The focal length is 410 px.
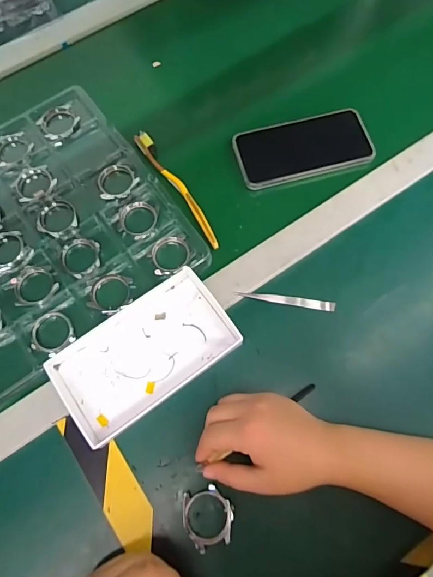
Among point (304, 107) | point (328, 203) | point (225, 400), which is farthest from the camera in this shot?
point (304, 107)

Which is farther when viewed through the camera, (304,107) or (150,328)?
(304,107)

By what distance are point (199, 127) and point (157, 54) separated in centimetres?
16.4

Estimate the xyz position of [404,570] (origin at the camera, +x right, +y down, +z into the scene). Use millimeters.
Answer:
(168, 251, 365)

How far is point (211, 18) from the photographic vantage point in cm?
74.6

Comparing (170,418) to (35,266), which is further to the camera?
(35,266)

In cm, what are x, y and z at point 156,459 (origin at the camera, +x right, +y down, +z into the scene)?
(-5.8, 16.6, 39.8)

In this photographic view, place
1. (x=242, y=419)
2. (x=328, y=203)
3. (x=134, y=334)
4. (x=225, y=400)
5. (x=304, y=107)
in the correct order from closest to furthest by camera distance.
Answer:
(x=242, y=419) → (x=225, y=400) → (x=134, y=334) → (x=328, y=203) → (x=304, y=107)

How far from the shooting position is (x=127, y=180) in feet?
1.65

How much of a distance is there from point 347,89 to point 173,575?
3.007 ft

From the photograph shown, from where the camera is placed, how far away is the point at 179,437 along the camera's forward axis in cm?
40.4

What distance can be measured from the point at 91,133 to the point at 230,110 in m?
0.44

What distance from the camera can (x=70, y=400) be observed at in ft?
1.34

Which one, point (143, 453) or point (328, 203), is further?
point (328, 203)

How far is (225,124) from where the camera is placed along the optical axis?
89.9 centimetres

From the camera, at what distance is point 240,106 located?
0.89m

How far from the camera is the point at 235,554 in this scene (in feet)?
1.25

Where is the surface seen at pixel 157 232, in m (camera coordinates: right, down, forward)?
(-0.069, -0.066, 0.481)

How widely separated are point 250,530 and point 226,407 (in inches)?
4.87

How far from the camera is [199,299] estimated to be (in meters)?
0.44

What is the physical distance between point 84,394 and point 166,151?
61.7 centimetres

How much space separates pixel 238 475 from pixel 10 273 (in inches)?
12.86

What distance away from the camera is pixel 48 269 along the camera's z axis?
1.529 feet
